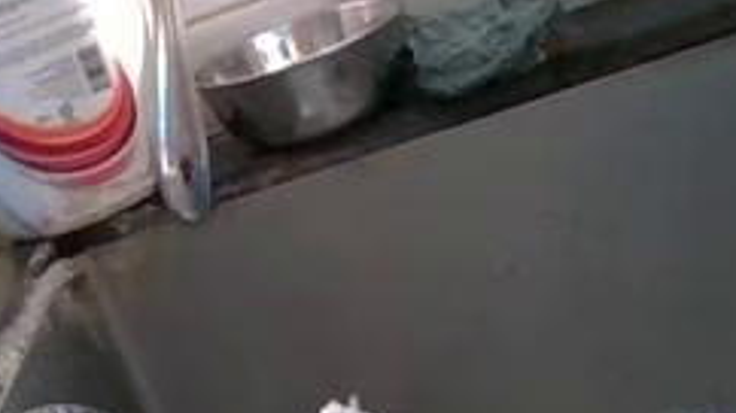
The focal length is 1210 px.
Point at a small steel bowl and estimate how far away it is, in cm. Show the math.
Location: (296, 83)
Edges: (217, 111), (402, 43)
Size in the image = √((402 - 217)² + (111 - 43)²) = 197 px
Physical size ≈ 7.4 cm
Depth = focal length · physical size / size in the image = 1210 · 7.4 / 197 = 45.5 cm
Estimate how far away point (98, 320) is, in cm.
46.1
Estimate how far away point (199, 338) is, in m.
0.482
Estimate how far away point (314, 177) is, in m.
0.452
